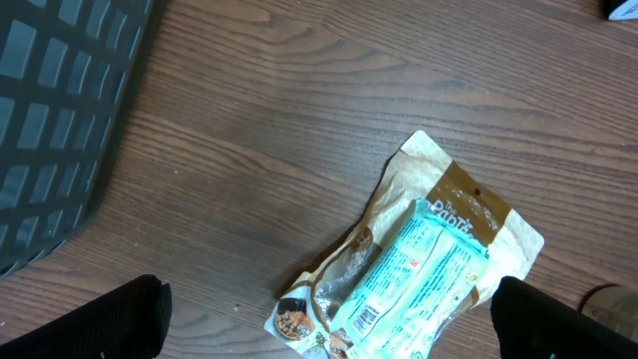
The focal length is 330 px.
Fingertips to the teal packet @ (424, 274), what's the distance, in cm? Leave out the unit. 18.1
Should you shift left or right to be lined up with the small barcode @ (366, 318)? right
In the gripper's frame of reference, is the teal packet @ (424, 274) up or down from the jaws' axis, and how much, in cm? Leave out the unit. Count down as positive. 10.5
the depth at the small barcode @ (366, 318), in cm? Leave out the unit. 25.6
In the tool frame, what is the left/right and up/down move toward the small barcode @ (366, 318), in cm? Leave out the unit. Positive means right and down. [3.7, 13.9]
